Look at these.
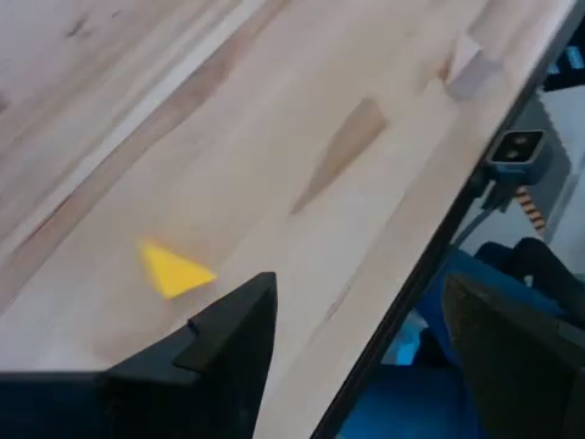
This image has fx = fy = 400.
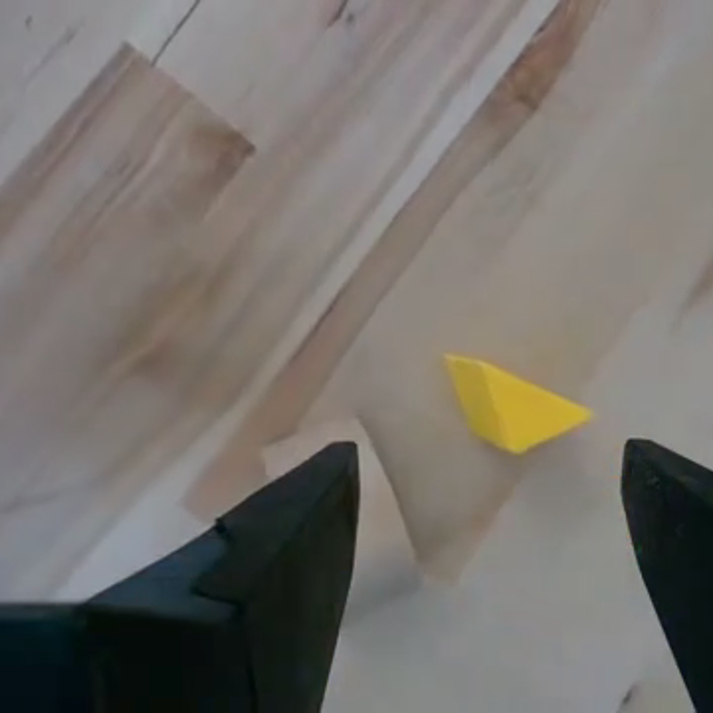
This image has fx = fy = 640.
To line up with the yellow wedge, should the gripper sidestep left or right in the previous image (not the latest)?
left
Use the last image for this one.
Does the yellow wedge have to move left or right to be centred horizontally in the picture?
left
